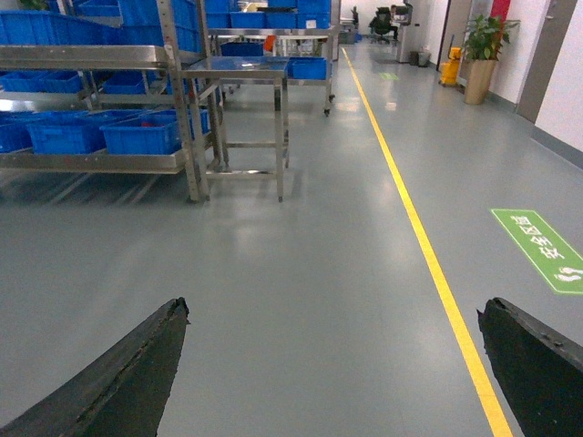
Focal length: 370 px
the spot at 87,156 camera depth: 2.0 m
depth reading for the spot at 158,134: 2.0 m
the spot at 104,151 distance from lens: 2.1 m
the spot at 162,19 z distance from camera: 1.8 m
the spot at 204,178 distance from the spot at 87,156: 0.6 m
